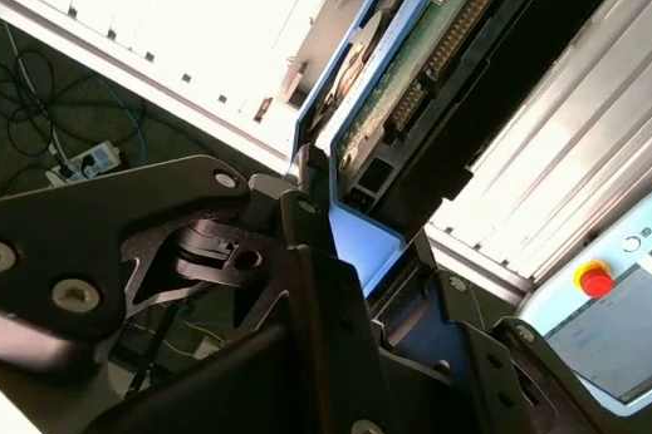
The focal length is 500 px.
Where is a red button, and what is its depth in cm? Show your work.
Pixel: (594, 282)
Edge pixels: (583, 289), (610, 276)
Span in the image = √((610 − 583)² + (289 − 276)²) = 30 px
Actual span ≈ 2.9 cm
Distance from the camera = focal length × actual span / span in the image = 500 × 2.9 / 30 = 48.3 cm
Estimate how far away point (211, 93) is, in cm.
49.6
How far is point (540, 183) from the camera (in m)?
0.516
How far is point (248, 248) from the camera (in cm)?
11.3
